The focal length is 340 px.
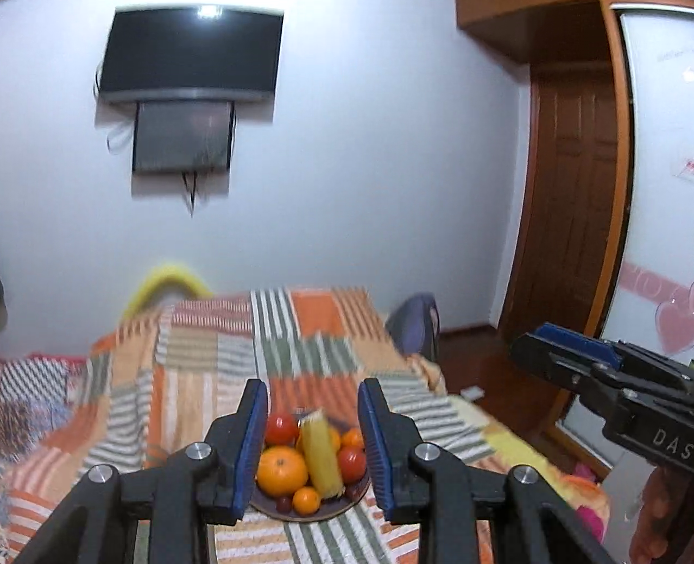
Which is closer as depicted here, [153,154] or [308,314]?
[308,314]

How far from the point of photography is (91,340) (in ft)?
3.868

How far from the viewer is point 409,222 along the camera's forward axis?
1.766m

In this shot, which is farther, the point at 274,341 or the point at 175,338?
the point at 274,341

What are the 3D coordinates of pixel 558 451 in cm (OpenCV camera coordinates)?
(99.1, 74.2, 115.1)

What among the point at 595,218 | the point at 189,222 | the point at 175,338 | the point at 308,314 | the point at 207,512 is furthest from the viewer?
the point at 595,218

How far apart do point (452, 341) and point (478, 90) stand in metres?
1.668

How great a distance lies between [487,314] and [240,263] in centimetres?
183.0

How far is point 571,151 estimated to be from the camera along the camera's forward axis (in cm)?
164.1

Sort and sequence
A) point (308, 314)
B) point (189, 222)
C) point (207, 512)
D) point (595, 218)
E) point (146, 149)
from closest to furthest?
point (207, 512)
point (308, 314)
point (146, 149)
point (189, 222)
point (595, 218)

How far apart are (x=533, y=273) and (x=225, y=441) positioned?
7.636 ft

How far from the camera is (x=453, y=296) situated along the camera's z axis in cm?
210.7

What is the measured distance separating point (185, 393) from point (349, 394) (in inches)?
11.55

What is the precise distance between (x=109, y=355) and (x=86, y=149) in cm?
98.2

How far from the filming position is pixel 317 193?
148.7 cm

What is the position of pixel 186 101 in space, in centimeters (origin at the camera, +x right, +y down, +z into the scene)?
(-59.5, -71.0, 104.3)

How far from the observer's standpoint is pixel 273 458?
359mm

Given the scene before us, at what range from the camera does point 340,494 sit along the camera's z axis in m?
0.348

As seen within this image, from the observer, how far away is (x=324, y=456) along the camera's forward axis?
1.185 feet

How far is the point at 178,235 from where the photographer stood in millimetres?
1261

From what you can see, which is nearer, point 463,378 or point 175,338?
point 175,338

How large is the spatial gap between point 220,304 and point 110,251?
81.8 cm

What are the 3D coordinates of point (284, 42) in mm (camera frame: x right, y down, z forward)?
(-247, -1079, 1190)
